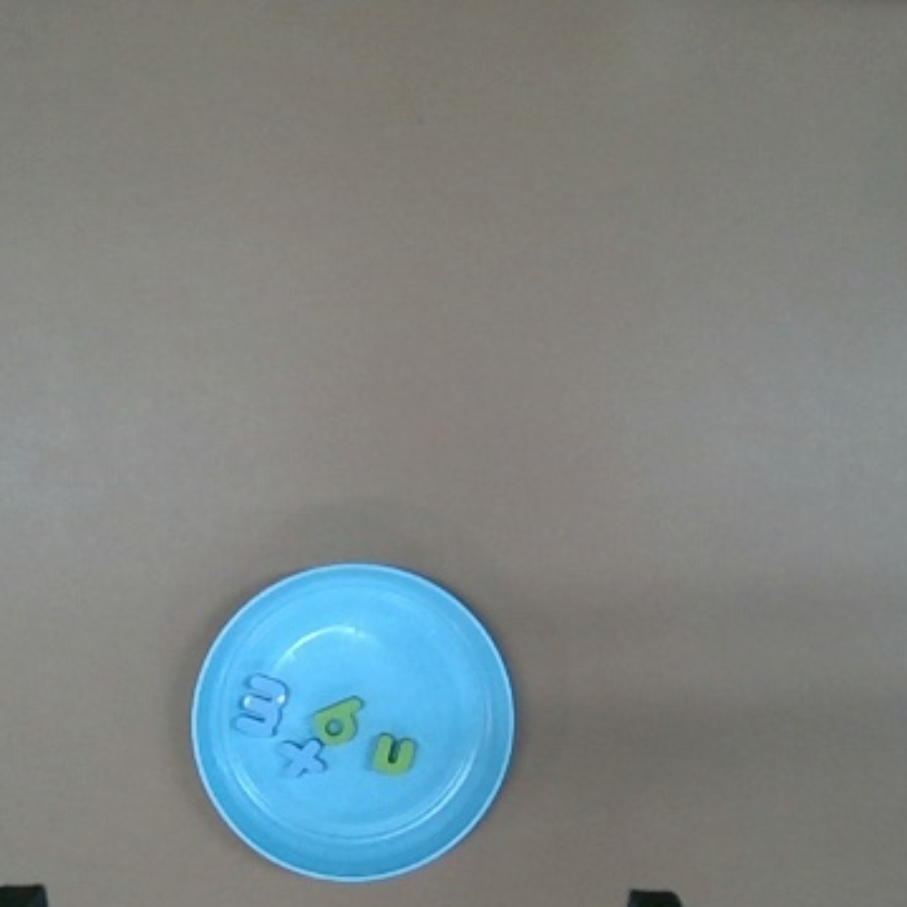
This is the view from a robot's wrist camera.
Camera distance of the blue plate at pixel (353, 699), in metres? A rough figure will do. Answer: 0.63
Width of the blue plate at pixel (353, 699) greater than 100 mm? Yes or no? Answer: Yes
